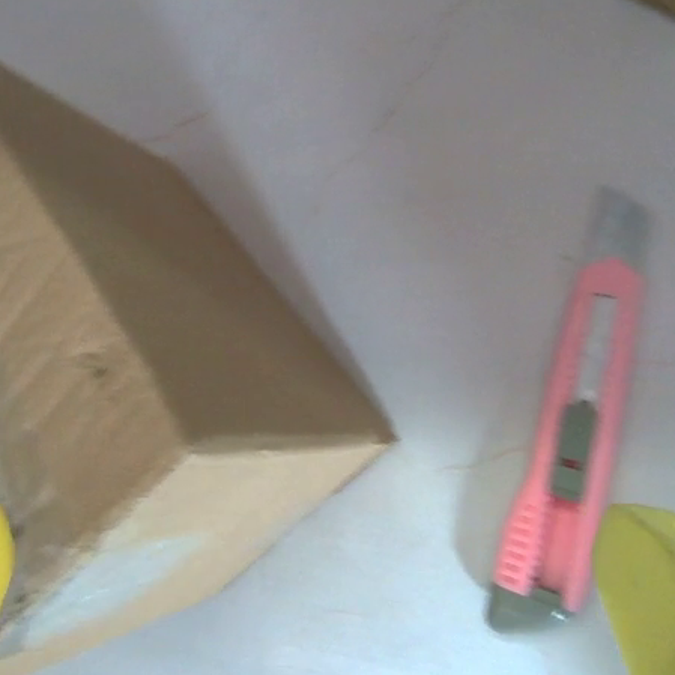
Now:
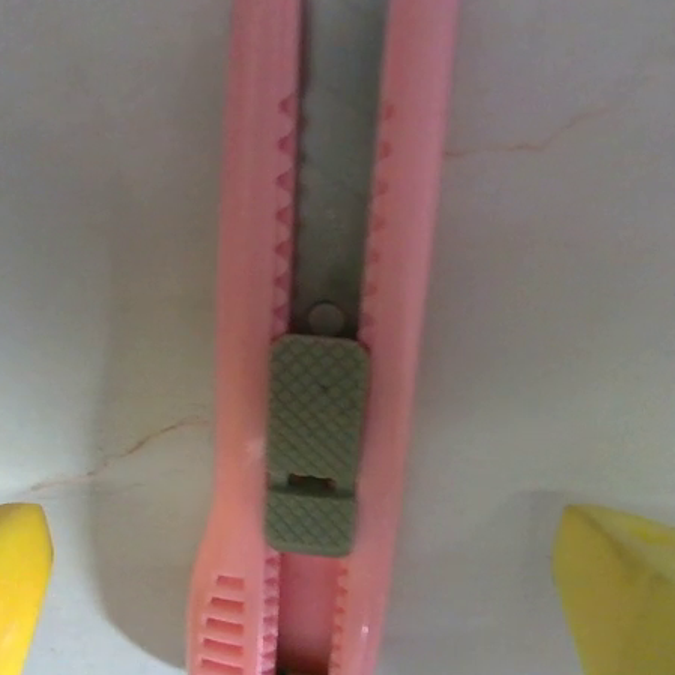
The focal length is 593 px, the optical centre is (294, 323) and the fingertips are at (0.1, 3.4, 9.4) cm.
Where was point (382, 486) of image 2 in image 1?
[595, 477]
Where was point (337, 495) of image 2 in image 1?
[579, 469]
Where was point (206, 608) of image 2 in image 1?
[512, 525]
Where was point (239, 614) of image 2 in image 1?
[526, 529]
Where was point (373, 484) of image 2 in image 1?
[591, 475]
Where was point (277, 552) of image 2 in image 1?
[551, 497]
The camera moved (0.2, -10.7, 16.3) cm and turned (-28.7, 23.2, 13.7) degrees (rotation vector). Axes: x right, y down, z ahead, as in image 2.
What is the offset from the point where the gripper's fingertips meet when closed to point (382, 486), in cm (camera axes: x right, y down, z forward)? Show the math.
Match in image 1: (595, 477)
Lens distortion: small
Corrected for the turn = (595, 477) rotated by (28.7, -23.2, -13.7) degrees = (323, 130)
Shift in y = 130 − 486 = -356 px
Pixels from centre = 130 − 323 = -193 px
Depth = (focal length × move down − pixels from centre × move ahead) ÷ shift = (593 × (-10.7) − (-193) × 16.3) ÷ (-356) = (-6345.1 − (-3145.9)) ÷ (-356) = -3199.2 ÷ (-356) = 9.0 cm
Right of the camera = (x − centre x) × depth ÷ focal length = (382 − 294) × 9.0 ÷ 593 = 1.3 cm
Down from the camera = (y − centre y) × depth ÷ focal length = (486 − 323) × 9.0 ÷ 593 = 2.5 cm
From the fingertips = (right, down, depth) − fingertips = (1.3, 2.5, 9.0) − (0.1, 3.4, 9.4) = (1.2, -0.9, -0.4) cm
Would the fingertips close on that exact spot? yes
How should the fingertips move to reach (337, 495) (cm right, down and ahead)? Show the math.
Match in image 1: (579, 469)
Lens distortion: small
Corrected for the turn = (579, 469) rotated by (28.7, -23.2, -13.7) degrees = (310, 125)
Shift in y = 125 − 495 = -370 px
Pixels from centre = 125 − 323 = -198 px
Depth = (focal length × move down − pixels from centre × move ahead) ÷ shift = (593 × (-10.7) − (-198) × 16.3) ÷ (-370) = (-6345.1 − (-3227.4)) ÷ (-370) = -3117.7 ÷ (-370) = 8.4 cm
Right of the camera = (x − centre x) × depth ÷ focal length = (337 − 294) × 8.4 ÷ 593 = 0.6 cm
Down from the camera = (y − centre y) × depth ÷ focal length = (495 − 323) × 8.4 ÷ 593 = 2.4 cm
From the fingertips = (right, down, depth) − fingertips = (0.6, 2.4, 8.4) − (0.1, 3.4, 9.4) = (0.5, -1.0, -1.0) cm
Would the fingertips close on that exact spot? maybe
